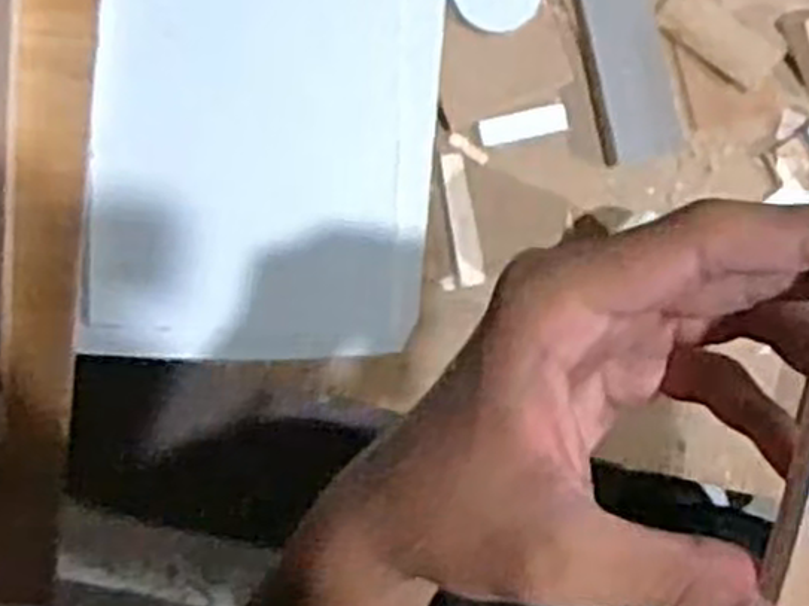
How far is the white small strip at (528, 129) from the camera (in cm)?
73.6
